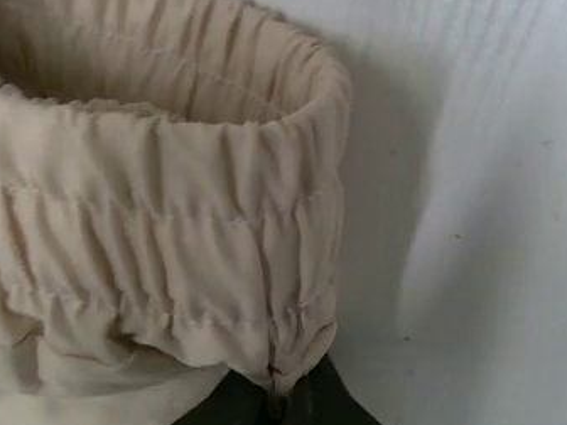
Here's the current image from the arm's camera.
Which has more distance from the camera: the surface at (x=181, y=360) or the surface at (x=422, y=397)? The surface at (x=422, y=397), by depth.
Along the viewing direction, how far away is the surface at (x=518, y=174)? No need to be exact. Depth: 117 mm.
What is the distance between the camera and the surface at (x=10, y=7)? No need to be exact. I'd estimate 136 mm.
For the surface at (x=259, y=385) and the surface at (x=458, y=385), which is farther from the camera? Looks like the surface at (x=458, y=385).
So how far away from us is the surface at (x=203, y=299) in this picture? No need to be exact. Roughly 115 mm.
